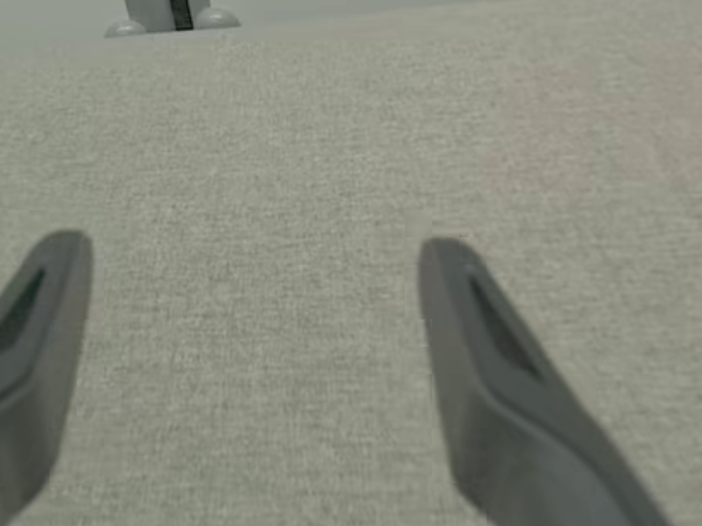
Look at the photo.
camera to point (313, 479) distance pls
Maybe 184 mm.
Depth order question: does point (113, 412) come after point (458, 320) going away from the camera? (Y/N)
Y.
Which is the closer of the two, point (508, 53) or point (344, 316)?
That's point (344, 316).
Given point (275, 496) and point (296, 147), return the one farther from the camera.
That would be point (296, 147).
